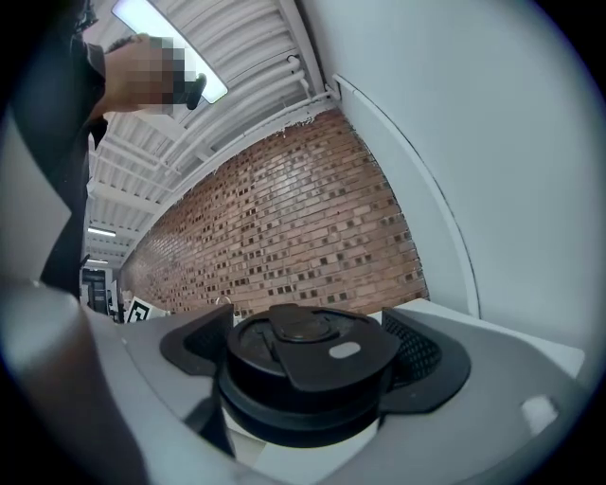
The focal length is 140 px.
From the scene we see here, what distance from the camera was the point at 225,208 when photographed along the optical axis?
49.59 inches

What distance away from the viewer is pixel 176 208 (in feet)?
5.422

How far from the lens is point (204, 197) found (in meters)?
1.425

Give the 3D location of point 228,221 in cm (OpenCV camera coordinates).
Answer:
(-71.3, -15.7, 121.6)

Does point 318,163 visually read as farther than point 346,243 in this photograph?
Yes

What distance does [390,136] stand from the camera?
57.9cm

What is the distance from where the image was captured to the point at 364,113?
2.319ft

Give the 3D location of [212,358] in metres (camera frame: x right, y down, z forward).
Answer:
(-0.055, 0.071, 0.061)

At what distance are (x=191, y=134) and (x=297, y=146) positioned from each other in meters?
1.279

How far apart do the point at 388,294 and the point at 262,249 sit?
0.896m

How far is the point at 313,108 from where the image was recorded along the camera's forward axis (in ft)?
3.905

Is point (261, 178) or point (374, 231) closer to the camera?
point (374, 231)

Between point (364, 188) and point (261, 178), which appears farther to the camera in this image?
point (261, 178)

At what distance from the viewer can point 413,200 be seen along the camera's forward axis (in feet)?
2.042

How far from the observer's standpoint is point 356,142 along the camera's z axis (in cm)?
97.2

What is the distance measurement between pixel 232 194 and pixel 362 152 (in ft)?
3.928

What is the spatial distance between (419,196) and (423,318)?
707mm

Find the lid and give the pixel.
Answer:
(309, 368)
